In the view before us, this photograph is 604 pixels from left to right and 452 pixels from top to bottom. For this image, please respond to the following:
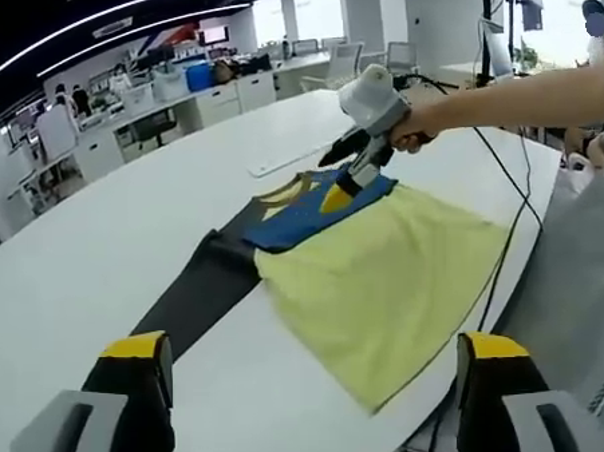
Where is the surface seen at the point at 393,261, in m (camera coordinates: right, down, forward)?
(0.133, 0.053, 0.398)

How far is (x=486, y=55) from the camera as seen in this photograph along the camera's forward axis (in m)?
0.77

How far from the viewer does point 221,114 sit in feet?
7.76

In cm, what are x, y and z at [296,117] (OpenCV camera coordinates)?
(-2.2, -41.6, 102.6)

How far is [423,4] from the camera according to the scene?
3.49 metres

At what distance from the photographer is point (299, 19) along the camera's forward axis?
543.5 centimetres

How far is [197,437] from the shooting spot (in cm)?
23.0

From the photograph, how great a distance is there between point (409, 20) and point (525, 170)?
5130mm

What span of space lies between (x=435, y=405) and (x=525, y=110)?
361 millimetres

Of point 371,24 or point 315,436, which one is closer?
point 315,436

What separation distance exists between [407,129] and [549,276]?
0.32m

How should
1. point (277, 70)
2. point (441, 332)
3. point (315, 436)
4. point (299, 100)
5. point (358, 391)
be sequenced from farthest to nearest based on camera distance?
point (277, 70) > point (299, 100) > point (441, 332) > point (358, 391) > point (315, 436)

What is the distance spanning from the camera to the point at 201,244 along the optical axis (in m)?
0.47

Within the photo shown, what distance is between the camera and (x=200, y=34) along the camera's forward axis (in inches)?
159.01

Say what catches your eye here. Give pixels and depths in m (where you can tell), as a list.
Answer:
- black cable (513, 226)
- white table (59, 280)
- yellow T-shirt (387, 280): 0.372 m

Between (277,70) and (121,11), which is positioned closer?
(277,70)

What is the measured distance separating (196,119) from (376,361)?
104.27 inches

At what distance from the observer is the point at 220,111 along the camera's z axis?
234.2 cm
